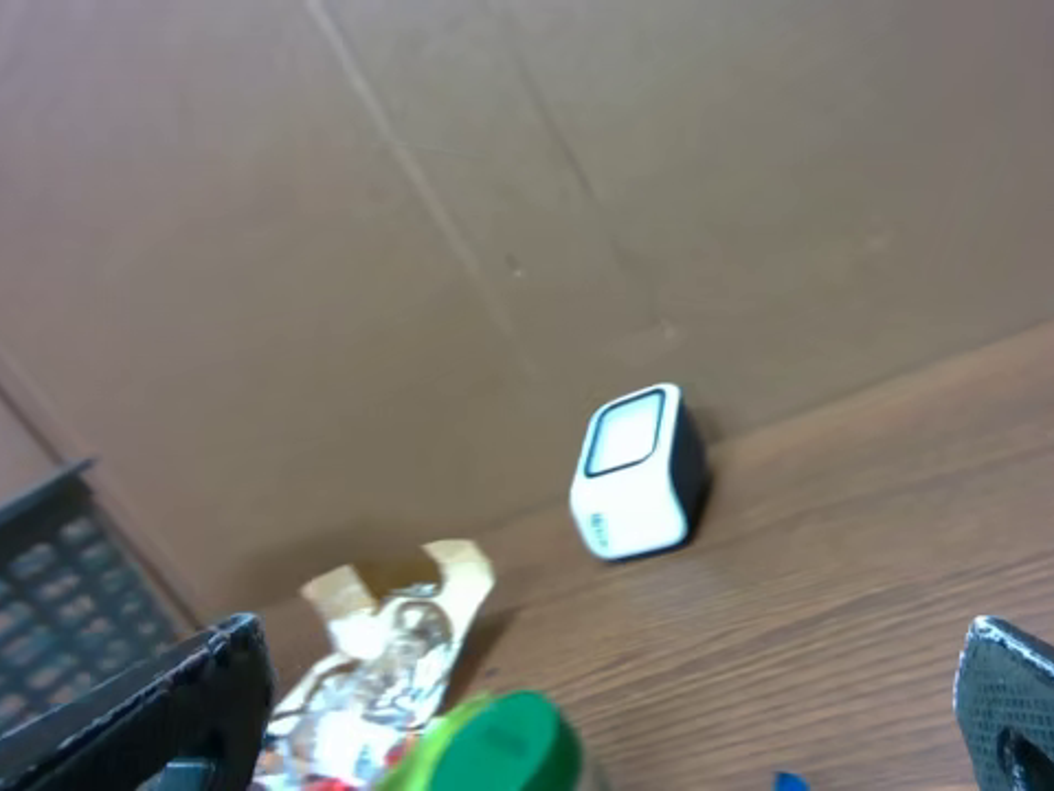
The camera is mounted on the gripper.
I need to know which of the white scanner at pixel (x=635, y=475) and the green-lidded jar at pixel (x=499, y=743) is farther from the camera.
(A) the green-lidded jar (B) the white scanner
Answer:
B
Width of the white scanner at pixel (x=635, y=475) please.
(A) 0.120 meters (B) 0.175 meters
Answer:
A
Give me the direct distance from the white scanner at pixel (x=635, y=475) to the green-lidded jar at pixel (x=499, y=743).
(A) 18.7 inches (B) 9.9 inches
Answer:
B
